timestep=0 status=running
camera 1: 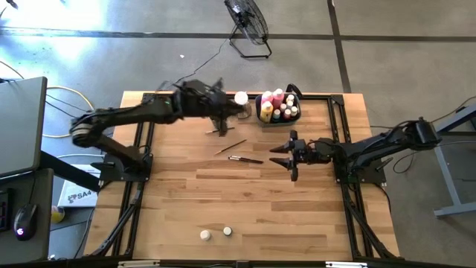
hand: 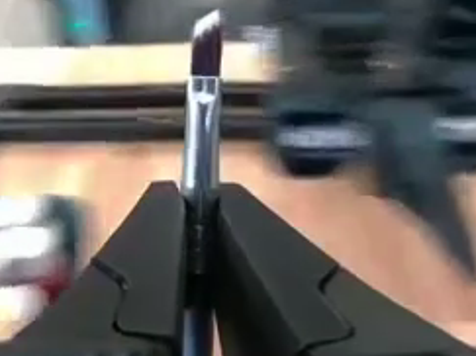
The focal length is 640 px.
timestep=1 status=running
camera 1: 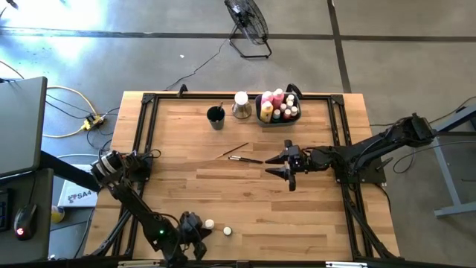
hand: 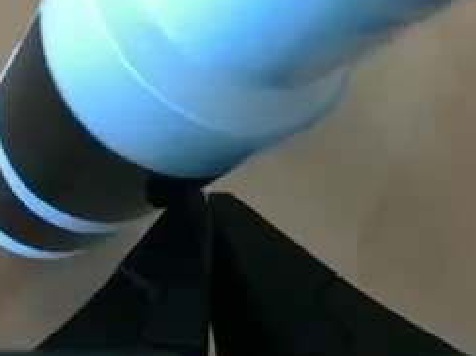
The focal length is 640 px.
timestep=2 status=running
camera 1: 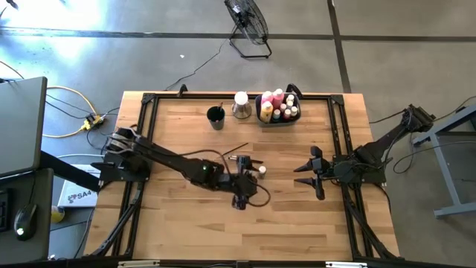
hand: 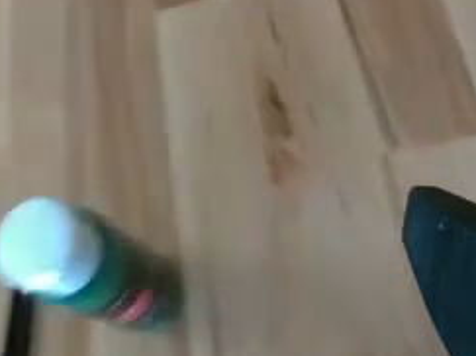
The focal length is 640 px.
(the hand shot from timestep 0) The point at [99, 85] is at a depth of 26.1 inches.
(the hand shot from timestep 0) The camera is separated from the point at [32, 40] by 98.6 inches.
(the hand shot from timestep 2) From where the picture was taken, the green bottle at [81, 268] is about 7.5 inches away.
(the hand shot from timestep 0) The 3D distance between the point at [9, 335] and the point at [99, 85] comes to 16.1 inches.
